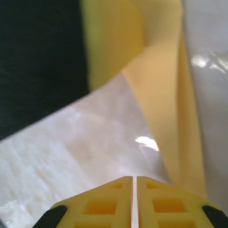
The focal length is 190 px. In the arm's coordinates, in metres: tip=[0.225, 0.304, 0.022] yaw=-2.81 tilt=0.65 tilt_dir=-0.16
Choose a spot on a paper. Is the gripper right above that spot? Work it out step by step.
Paper: pixel (166, 100)
Spot straight below the gripper: (149, 173)
Gap right in the picture: about 0.010 m
Gap up in the picture: about 0.040 m
Picture right, in the arm's axes = (cos(yaw), sin(yaw)) = (cos(-2.81), sin(-2.81)) = (-0.946, -0.326)
Picture up, in the arm's axes = (-sin(yaw), cos(yaw)) = (0.326, -0.946)
Move = gap right * picture right + gap up * picture up = 0.010 * (-0.946, -0.326) + 0.040 * (0.326, -0.946) = (0.004, -0.041) m
Goal = tip + move = (0.225, 0.304) + (0.004, -0.041) = (0.229, 0.263) m
Distance to move = sqrt(0.004^2 + (-0.041)^2) = 0.041 m
Lined up (within 0.02 m)? 0.041 >= 0.02, so no
